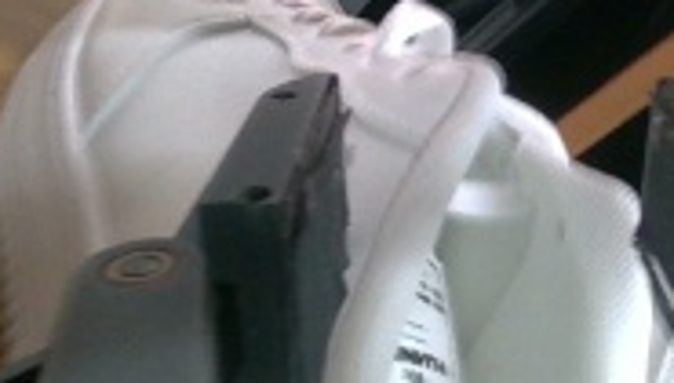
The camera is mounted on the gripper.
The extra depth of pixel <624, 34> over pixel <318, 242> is 1.286 m.
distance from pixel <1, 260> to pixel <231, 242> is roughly 0.110 m
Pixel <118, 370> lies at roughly 0.065 m from the camera.
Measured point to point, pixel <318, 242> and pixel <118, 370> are 0.030 m apart.
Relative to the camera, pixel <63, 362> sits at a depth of 0.067 m.
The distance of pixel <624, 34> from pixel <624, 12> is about 0.040 m.
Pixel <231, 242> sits 0.081 m from the camera.
